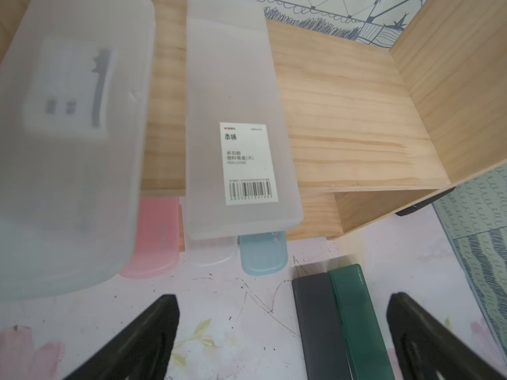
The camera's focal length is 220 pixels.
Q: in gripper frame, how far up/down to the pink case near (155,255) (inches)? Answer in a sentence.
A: It's 5.2 inches down in the gripper's frame.
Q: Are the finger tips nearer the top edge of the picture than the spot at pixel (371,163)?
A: No.
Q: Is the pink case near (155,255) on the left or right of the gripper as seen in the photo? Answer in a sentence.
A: I'd say left.
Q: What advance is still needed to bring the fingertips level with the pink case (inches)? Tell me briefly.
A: 6.5 inches from the fingertips.
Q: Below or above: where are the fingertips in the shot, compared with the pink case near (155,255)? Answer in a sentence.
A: The fingertips appear below the pink case near (155,255) in the shot.
